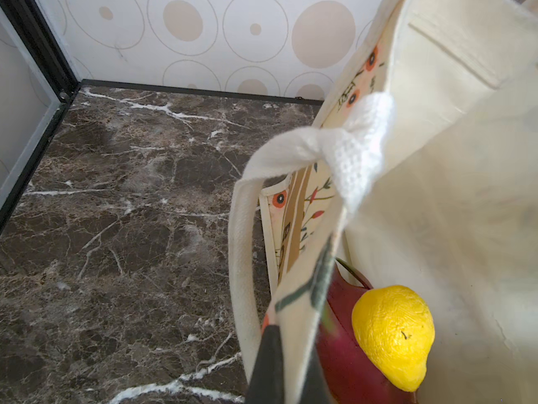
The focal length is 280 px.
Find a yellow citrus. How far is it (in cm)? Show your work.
Position in the image: (392, 318)
Endpoints: (370, 360), (427, 306)
Size in pixels = √((427 - 370)² + (360 - 306)²) = 79 px
Physical size ≈ 5.3 cm
Distance from the camera = focal length × physical size / size in pixels = 280 × 5.3 / 79 = 18.8 cm
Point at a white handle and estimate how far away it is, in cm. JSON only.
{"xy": [348, 147], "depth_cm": 7.5}
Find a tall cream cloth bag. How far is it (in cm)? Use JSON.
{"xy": [486, 167], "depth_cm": 19.9}
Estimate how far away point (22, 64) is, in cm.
42.1
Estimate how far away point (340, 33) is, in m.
0.459
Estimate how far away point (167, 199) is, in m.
0.371
